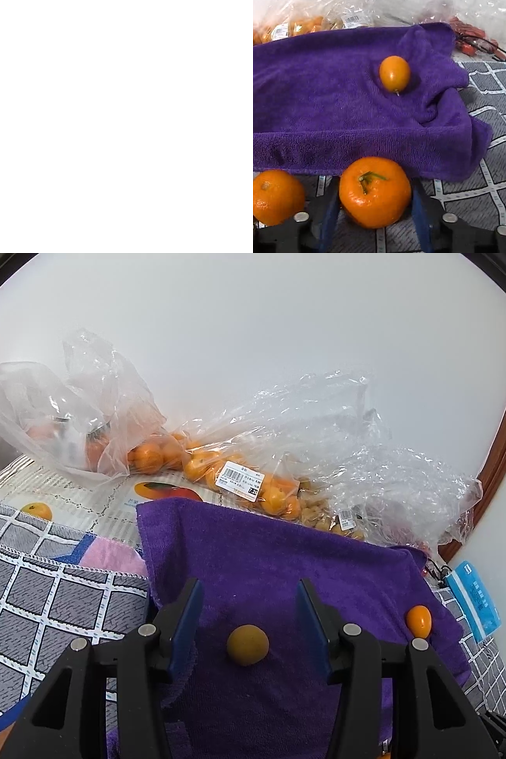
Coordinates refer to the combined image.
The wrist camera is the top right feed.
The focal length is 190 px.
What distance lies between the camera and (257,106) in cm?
18.4

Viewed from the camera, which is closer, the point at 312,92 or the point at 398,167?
the point at 398,167

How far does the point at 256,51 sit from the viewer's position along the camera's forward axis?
245 mm

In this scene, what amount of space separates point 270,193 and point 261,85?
182mm

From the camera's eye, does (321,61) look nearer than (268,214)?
No

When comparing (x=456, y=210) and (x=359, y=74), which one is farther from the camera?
(x=359, y=74)

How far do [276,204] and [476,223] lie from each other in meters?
0.127

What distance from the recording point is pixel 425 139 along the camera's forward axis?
0.363 ft

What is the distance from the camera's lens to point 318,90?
0.641ft

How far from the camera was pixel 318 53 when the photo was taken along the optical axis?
25.6 centimetres

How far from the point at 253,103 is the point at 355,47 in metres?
0.161

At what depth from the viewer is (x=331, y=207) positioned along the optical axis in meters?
0.084

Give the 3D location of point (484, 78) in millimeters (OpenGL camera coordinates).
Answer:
(136, 64, -212)

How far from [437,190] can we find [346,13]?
31.0 cm

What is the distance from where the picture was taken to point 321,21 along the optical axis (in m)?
0.313

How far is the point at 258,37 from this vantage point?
13.45 inches

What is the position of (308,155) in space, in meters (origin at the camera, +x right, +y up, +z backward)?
(-0.047, -0.019, -0.118)

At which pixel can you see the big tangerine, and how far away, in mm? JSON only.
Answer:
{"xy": [375, 191], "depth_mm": 90}
